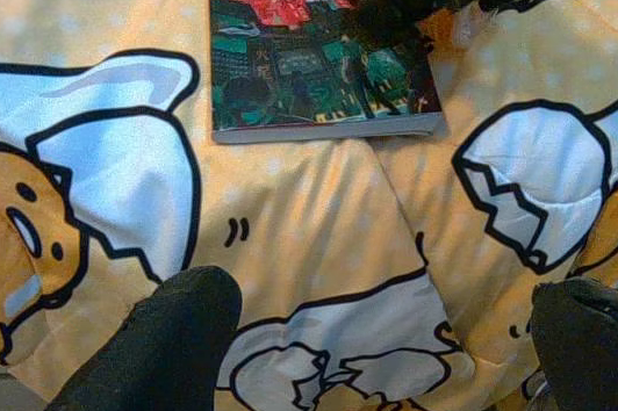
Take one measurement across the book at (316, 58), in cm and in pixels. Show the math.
True size ≈ 12.3 cm
Edges: (212, 61), (403, 57)
Size in pixels = sqrt((403 - 212)^2 + (61 - 57)^2) = 191 px
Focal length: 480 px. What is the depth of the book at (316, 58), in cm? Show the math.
Distance = focal length * true size / size in pixels = 480 * 12.3 / 191 = 30.9 cm
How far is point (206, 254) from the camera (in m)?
0.30
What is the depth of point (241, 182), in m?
0.29
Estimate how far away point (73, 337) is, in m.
0.34
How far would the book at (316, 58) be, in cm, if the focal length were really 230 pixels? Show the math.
Distance = focal length * true size / size in pixels = 230 * 12.3 / 191 = 14.8 cm
